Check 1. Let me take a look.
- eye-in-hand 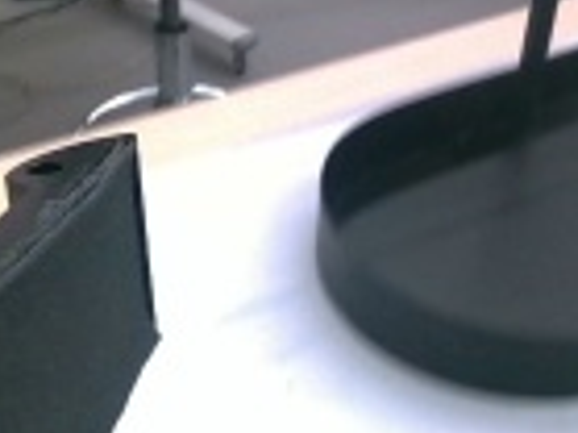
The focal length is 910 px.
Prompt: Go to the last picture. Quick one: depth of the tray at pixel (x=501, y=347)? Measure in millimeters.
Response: 278 millimetres

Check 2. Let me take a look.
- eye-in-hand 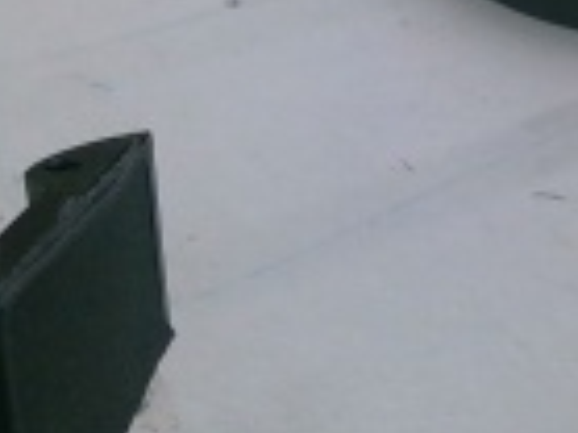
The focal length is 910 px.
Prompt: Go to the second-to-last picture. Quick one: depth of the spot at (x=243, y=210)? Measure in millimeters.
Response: 376 millimetres

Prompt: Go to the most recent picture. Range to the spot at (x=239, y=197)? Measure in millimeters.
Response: 235 millimetres

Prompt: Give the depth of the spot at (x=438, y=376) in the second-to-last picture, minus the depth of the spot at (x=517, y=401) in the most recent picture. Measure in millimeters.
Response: 114 millimetres

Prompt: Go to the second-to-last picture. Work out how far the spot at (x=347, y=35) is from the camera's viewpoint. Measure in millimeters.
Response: 1994 millimetres

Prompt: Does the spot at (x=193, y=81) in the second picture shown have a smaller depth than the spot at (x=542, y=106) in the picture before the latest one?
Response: Yes

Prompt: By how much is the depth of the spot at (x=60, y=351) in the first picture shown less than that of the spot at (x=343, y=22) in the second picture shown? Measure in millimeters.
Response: 207 millimetres

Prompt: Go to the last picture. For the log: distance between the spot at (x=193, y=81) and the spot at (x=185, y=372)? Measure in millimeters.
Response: 107 millimetres

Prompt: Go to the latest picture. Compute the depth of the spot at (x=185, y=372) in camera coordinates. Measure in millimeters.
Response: 196 millimetres

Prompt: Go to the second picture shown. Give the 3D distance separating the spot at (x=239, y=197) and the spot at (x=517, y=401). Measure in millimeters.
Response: 90 millimetres

